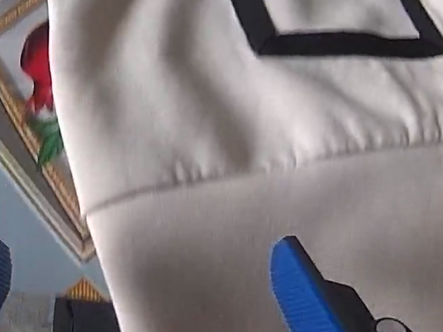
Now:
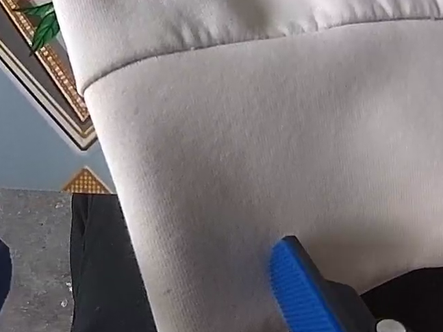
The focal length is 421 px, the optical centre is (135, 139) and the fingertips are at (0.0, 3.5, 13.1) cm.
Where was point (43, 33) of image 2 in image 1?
[48, 151]
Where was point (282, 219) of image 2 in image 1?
[251, 331]
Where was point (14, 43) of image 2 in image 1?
[21, 156]
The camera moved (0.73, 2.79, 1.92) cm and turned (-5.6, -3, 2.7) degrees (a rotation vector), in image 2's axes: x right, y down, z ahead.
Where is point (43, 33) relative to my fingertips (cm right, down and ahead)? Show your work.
In image 1: (48, 151)
Lens distortion: small
Without the rotation = (48, 151) rotated by (5.6, 3, -2.7) degrees = (70, 113)
Shift in y = 113 - 33 = 80 px
Pixels from centre = 113 - 139 = -26 px
Depth = (focal length * move down - pixels from centre * move ahead) / shift = (421 * 2.79 - (-26) * 1.92) / 80 = (1174.59 - (-49.92)) / 80 = 1224.51 / 80 = 15.3 cm
Right of the camera: about -3.5 cm
Down from the camera: about -4.0 cm
From the fingertips = (right, down, depth) - fingertips = (-3.5, -4.0, 15.3) - (0.0, 3.5, 13.1) = (-3.5, -7.5, 2.2) cm
Would the fingertips close on that exact spot? no
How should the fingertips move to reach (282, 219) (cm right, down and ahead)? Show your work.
In image 1: (251, 331)
Lens distortion: too large to triangulate
Depth: about 11.6 cm
Right of the camera: about 4.3 cm
Down from the camera: about 2.3 cm
From the fingertips = (right, down, depth) - fingertips = (4.3, 2.3, 11.6) - (0.0, 3.5, 13.1) = (4.3, -1.2, -1.5) cm
Would the fingertips close on that exact spot? maybe
